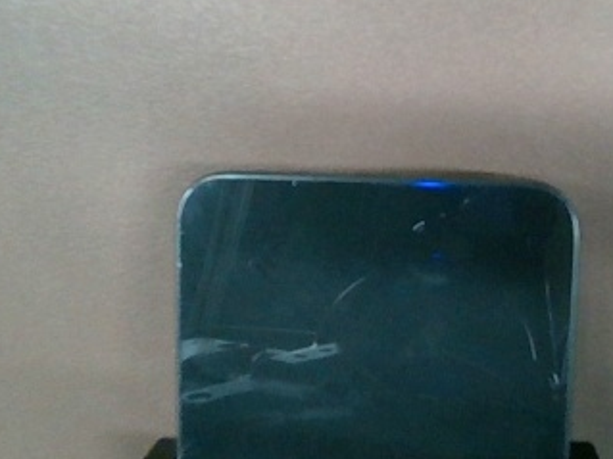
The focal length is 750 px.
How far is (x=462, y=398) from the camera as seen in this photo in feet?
0.444

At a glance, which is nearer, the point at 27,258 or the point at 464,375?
the point at 464,375

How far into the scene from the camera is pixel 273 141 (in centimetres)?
14.5

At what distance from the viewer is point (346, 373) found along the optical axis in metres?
0.140

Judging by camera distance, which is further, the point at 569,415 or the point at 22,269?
the point at 22,269

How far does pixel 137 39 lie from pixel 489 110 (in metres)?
0.067

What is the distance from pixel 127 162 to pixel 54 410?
56mm

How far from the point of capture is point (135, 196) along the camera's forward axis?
0.152 metres

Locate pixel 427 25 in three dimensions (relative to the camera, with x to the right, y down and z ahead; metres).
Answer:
(0.022, -0.038, 0.135)

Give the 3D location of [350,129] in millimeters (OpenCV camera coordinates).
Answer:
(9, -19, 142)

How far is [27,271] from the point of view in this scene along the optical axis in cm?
15.9

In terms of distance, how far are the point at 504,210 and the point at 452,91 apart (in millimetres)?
25

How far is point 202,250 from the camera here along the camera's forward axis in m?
0.141

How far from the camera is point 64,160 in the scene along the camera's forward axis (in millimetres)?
152

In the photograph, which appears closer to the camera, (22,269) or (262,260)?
(262,260)

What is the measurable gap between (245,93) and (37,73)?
0.129ft

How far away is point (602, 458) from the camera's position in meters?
0.149

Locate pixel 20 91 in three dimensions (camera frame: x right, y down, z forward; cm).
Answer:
(-5.3, -2.7, 15.0)

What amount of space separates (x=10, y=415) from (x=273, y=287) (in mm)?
68

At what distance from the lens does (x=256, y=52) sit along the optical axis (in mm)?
141

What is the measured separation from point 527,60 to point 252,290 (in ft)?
0.218
